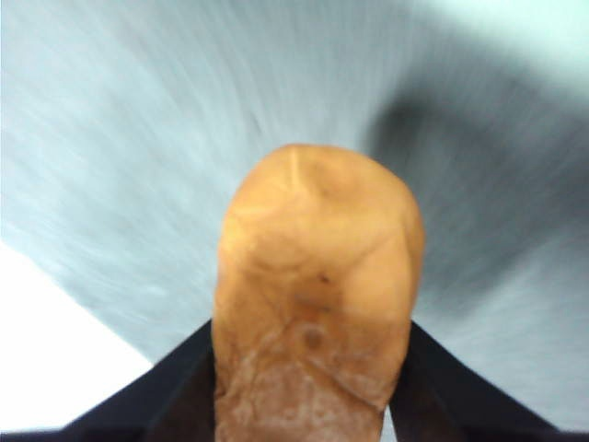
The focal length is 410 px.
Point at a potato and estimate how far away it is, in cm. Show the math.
Pixel: (317, 295)
Opposite edges: (215, 289), (413, 304)
Apparent size = √((413 − 215)² + (304 − 289)²) = 199 px
Actual size ≈ 4.2 cm
Distance = focal length × actual size ÷ apparent size = 410 × 4.2 ÷ 199 = 8.7 cm
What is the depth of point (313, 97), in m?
0.163
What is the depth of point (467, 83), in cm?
14.2
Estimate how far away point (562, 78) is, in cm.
13.1
